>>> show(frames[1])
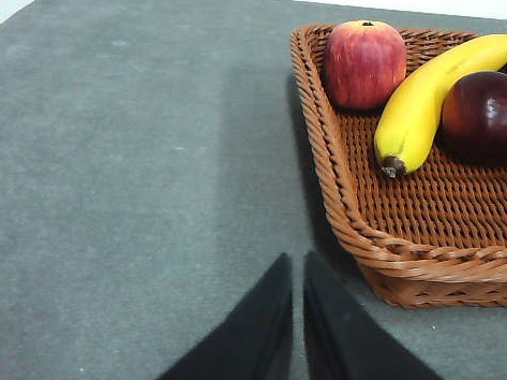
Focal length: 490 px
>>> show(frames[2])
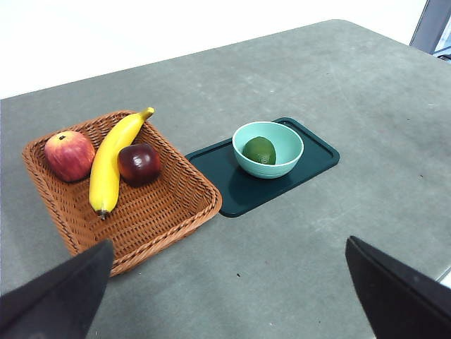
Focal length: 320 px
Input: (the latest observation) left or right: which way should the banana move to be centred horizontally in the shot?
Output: Right.
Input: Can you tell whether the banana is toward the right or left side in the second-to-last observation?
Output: Right.
